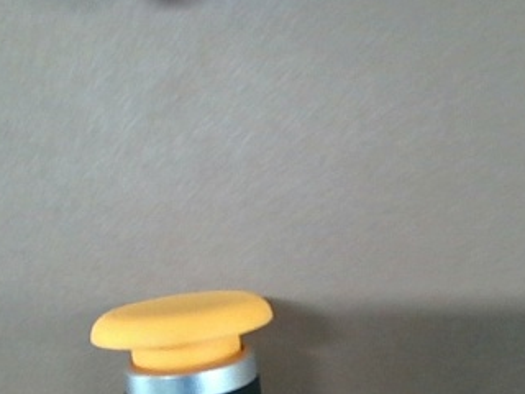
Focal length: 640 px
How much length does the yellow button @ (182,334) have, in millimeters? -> 38
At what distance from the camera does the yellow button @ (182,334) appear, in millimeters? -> 136
